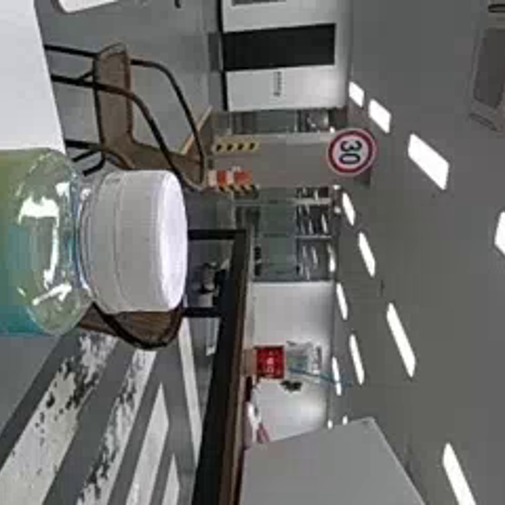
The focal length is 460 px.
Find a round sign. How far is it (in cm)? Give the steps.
Pixel: (352, 146)
Edge pixels: (329, 152), (375, 152)
Size in pixels = 375 - 329 = 46 px
Actual size ≈ 45.9 cm
Distance = focal length × actual size / size in pixels = 460 × 45.9 / 46 = 459.0 cm
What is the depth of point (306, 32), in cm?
916.9
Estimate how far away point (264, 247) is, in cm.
1025.1
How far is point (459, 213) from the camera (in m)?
4.070
